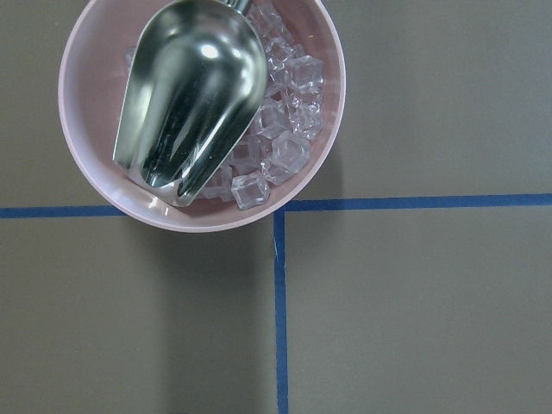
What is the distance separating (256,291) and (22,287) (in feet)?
0.74

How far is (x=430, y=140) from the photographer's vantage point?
1.171 feet

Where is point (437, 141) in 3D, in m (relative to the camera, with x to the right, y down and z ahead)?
(0.144, -0.057, 0.357)

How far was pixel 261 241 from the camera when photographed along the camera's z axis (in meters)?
0.36

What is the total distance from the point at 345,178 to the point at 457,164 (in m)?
0.10

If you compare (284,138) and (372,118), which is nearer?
(284,138)

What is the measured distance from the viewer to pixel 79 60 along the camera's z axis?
294mm

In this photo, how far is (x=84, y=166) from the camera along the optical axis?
281mm

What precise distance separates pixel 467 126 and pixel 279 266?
0.689 ft

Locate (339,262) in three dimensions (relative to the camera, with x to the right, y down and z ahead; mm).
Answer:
(56, 51, 359)

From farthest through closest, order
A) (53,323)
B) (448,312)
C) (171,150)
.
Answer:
1. (53,323)
2. (448,312)
3. (171,150)

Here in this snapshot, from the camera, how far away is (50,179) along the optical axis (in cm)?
38.3

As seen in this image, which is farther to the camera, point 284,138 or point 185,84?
point 284,138

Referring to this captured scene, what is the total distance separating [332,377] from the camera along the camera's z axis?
356mm

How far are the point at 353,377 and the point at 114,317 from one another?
0.23 m

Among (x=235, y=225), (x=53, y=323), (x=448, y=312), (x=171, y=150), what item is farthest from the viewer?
(x=53, y=323)

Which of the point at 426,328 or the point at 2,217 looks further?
the point at 2,217

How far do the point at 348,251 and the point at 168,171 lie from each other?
17.0 cm

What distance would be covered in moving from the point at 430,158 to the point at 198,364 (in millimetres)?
281

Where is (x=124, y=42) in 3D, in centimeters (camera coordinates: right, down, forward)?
(-12.4, -13.2, 32.3)

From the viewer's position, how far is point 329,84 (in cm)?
29.7

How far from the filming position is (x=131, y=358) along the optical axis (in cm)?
37.0

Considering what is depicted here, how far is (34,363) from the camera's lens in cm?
37.7
